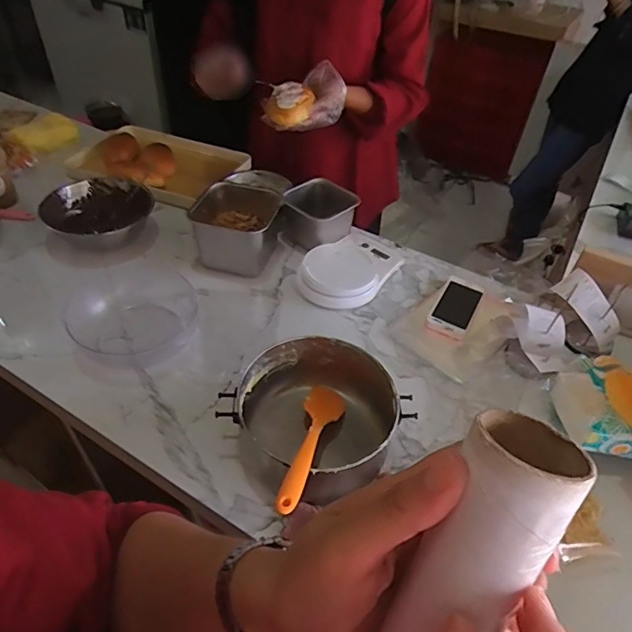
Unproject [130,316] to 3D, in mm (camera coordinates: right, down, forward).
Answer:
(-296, 2, 759)

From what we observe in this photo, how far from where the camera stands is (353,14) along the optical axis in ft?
2.835

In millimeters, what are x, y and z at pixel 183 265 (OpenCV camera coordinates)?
(-238, -91, 856)

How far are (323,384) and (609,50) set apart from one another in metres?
1.482

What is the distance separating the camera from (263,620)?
0.702 feet

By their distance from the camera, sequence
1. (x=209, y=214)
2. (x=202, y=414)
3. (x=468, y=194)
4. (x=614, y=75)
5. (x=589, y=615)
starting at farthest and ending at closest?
(x=468, y=194) → (x=614, y=75) → (x=209, y=214) → (x=202, y=414) → (x=589, y=615)

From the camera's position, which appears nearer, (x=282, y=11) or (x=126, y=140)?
(x=282, y=11)

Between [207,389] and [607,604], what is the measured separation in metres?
0.524

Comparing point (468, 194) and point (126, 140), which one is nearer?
point (126, 140)

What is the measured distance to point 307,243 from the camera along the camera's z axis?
866mm

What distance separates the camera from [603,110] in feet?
4.995

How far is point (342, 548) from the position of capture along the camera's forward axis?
17.9cm

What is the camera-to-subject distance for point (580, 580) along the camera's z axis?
0.525 metres

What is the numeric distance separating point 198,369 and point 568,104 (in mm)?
1554

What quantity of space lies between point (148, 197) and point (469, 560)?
853 mm

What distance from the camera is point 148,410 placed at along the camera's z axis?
640 millimetres

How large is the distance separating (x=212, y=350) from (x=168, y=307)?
0.366 feet

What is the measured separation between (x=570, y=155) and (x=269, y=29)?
1233 millimetres

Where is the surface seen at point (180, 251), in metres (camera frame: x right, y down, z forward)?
(-0.249, -0.120, 0.877)

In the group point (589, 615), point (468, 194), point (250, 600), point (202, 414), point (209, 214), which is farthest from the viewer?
point (468, 194)

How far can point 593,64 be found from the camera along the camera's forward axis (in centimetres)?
148.9

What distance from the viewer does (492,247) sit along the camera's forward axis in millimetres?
2220
